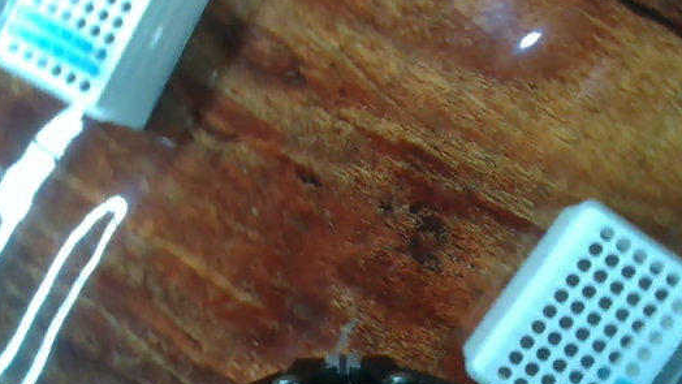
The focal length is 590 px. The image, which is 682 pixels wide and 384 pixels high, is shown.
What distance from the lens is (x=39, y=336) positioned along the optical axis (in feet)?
1.347

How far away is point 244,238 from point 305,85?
11.2 centimetres

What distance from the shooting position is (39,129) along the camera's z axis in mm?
420

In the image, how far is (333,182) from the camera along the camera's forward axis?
1.294 ft

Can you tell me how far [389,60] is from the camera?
39.6cm

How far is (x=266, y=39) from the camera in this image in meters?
0.406

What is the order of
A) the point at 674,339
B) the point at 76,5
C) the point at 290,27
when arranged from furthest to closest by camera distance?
the point at 290,27 > the point at 76,5 > the point at 674,339

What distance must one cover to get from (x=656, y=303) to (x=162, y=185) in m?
0.314

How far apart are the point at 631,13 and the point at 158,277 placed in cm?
35.8

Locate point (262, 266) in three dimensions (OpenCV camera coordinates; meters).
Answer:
(-0.053, 0.050, 0.396)

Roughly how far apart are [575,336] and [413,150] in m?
0.152

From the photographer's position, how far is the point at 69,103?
419mm

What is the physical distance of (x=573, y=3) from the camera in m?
0.384

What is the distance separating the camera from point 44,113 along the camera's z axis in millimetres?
421

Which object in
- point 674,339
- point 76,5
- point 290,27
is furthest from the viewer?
point 290,27

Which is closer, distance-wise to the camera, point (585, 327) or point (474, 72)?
point (585, 327)

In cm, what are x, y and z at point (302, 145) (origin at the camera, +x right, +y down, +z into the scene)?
(-2.6, -3.2, 39.9)

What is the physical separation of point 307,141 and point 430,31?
109 mm

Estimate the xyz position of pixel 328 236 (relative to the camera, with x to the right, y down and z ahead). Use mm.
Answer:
(-8, 30, 392)

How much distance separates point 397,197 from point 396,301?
69 millimetres

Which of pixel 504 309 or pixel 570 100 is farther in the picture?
pixel 570 100

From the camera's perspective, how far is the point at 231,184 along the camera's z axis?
1.320 ft

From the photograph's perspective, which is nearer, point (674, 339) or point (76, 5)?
point (674, 339)
